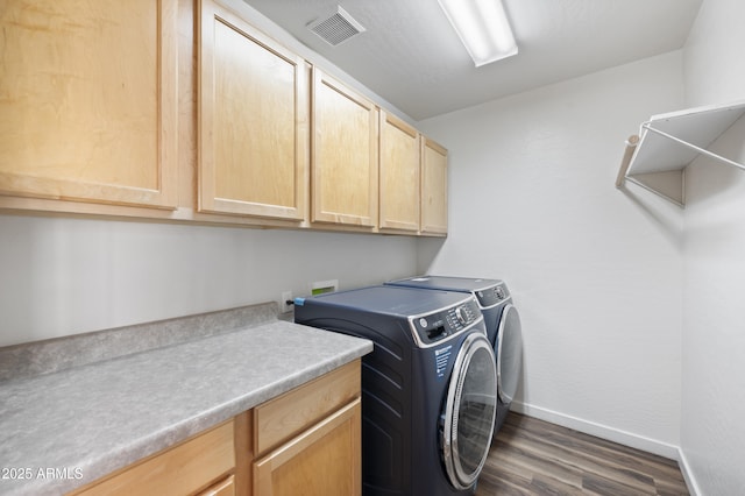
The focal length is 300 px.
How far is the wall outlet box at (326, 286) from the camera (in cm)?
193.5
